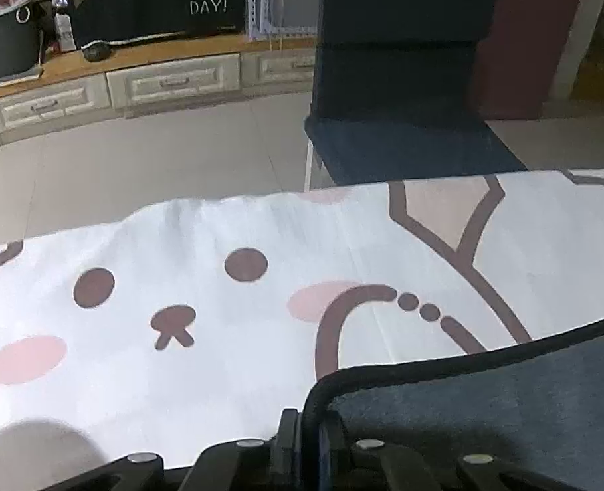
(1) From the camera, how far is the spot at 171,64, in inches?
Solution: about 65.3 inches
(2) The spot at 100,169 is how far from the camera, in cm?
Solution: about 155.2 centimeters
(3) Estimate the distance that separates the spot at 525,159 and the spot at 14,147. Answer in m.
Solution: about 1.937 meters
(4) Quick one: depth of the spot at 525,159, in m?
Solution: about 1.757 meters
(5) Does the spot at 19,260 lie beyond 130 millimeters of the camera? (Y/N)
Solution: Y
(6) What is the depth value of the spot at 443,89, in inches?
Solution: about 40.5 inches
